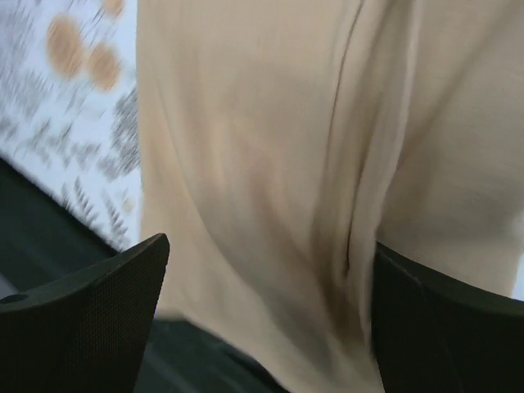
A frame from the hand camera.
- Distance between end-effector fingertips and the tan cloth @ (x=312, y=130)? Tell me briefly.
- The separation between the fingertips and the tan cloth @ (x=312, y=130) measures 5.5 centimeters.
